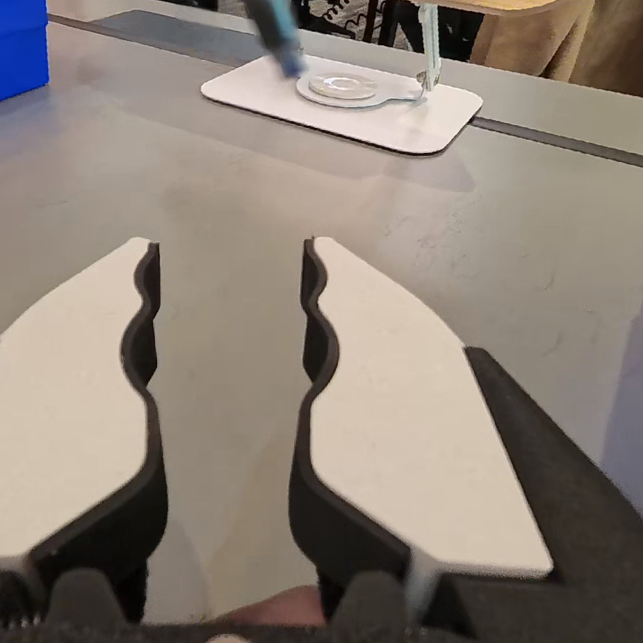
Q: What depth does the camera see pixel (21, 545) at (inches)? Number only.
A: 2.4
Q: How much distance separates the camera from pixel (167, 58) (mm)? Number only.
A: 554
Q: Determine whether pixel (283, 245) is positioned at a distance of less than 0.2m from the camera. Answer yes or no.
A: no
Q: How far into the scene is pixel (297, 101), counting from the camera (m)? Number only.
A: 0.486
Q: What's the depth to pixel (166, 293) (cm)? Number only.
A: 27.6
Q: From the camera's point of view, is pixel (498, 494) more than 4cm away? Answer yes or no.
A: yes
